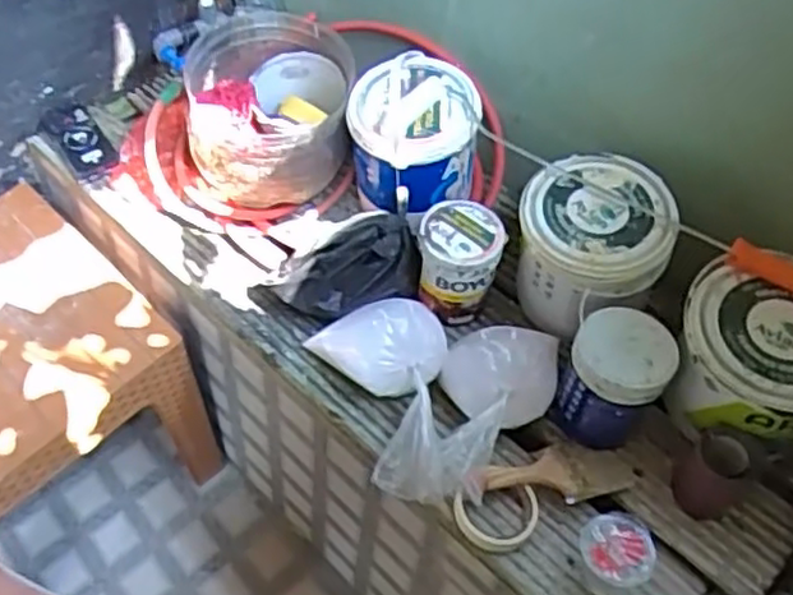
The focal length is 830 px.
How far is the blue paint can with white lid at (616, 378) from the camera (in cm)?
99.7
